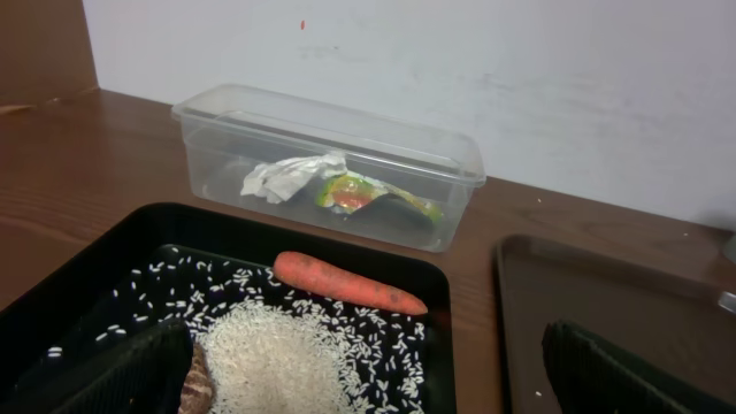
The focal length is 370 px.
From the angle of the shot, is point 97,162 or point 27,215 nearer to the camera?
point 27,215

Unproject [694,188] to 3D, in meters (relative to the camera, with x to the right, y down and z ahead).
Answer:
(0.513, -0.031, 0.587)

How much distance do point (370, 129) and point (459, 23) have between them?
0.204 meters

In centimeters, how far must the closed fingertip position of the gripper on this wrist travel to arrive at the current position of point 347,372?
19.0

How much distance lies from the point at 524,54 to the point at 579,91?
98 mm

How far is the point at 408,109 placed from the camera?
0.583 m

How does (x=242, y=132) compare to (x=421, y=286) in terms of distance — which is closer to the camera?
(x=421, y=286)

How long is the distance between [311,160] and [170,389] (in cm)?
29.8

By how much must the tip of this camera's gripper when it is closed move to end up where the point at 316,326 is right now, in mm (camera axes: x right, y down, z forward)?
(-42, 59, 198)

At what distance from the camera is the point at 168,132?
54.2 cm

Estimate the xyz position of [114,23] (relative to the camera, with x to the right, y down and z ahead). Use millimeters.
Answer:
(-402, -288, 578)

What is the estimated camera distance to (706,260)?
1.653ft

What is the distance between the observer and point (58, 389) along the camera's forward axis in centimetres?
6.1

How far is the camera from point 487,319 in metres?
0.336

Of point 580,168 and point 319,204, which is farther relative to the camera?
point 580,168

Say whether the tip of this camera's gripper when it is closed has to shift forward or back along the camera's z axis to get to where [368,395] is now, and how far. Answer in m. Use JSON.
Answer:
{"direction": "forward", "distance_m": 0.157}

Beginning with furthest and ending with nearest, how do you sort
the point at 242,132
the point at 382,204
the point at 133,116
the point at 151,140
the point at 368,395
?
the point at 133,116, the point at 151,140, the point at 382,204, the point at 242,132, the point at 368,395

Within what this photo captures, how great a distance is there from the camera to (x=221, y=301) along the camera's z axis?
0.297 meters

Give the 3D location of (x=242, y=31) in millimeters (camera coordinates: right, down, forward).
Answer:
(-194, -265, 558)

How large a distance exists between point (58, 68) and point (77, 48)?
0.148ft

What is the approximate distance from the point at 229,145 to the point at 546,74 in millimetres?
447

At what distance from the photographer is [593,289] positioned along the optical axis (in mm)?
402

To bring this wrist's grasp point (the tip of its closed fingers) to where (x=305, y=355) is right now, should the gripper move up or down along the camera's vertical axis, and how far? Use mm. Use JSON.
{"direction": "down", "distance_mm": 73}

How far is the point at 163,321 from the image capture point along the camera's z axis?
0.893ft

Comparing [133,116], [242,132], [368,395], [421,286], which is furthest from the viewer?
[133,116]

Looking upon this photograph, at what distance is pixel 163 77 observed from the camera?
0.610 meters

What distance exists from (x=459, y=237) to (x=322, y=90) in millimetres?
317
